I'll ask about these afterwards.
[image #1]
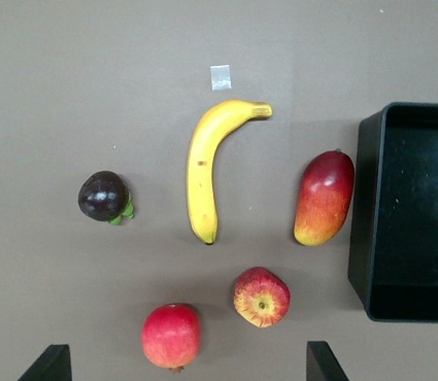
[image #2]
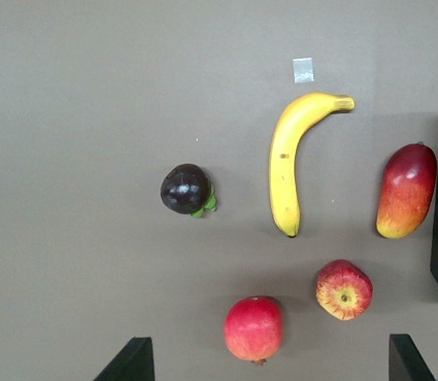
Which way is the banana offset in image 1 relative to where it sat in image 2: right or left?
left
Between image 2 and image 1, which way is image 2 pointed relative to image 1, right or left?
left
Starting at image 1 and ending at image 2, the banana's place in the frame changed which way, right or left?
right
